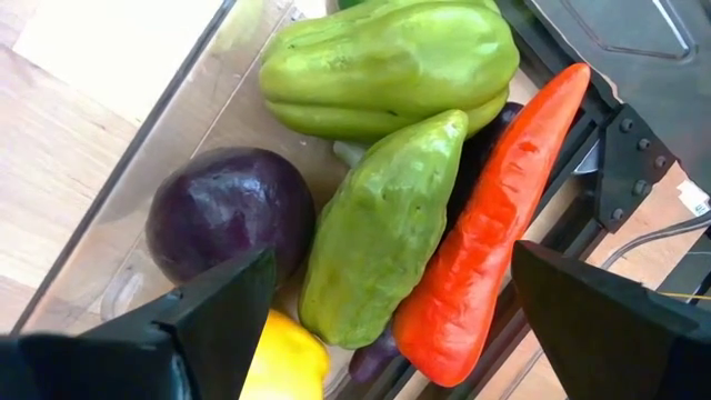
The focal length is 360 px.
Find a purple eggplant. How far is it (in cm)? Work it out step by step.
Pixel: (228, 211)
Endpoints: (148, 217), (313, 210)
Apparent size = sqrt((313 - 148)**2 + (217 - 210)**2) = 165 px
True size ~ 6.4 cm
Depth = focal length * true size / apparent size = 360 * 6.4 / 165 = 14.0 cm
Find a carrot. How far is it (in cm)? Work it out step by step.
Pixel: (488, 222)
Endpoints: (422, 372), (532, 98)
Apparent size = sqrt((532 - 422)**2 + (372 - 98)**2) = 295 px
True size ~ 12.7 cm
Depth = focal length * true size / apparent size = 360 * 12.7 / 295 = 15.5 cm
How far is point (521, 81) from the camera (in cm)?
20.4
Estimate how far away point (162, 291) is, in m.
0.188
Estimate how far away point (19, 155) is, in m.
0.157
